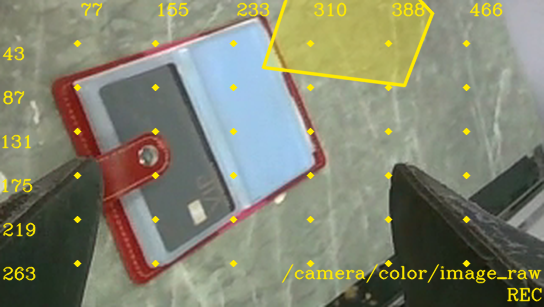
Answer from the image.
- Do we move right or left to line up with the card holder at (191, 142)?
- Left, that's it.
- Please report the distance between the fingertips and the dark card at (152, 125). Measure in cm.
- Around 18.5 cm to the dark card at (152, 125).
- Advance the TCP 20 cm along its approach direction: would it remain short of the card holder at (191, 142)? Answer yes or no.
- no
